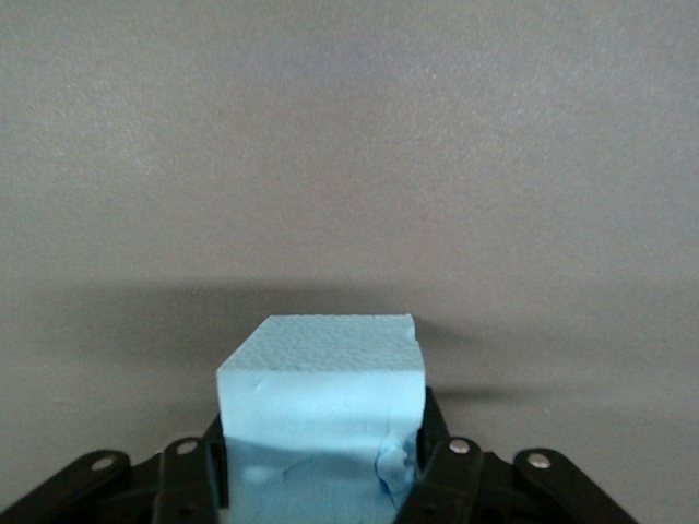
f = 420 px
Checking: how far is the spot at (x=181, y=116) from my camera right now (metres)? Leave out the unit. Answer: 0.163
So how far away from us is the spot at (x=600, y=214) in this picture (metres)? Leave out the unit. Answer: 0.158
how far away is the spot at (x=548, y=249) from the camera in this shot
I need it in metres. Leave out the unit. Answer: 0.160
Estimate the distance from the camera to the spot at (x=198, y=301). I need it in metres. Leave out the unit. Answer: 0.171
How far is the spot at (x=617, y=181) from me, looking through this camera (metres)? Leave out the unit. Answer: 0.156
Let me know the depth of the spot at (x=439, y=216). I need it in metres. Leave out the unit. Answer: 0.162
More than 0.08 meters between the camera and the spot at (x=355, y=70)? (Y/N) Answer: Y.
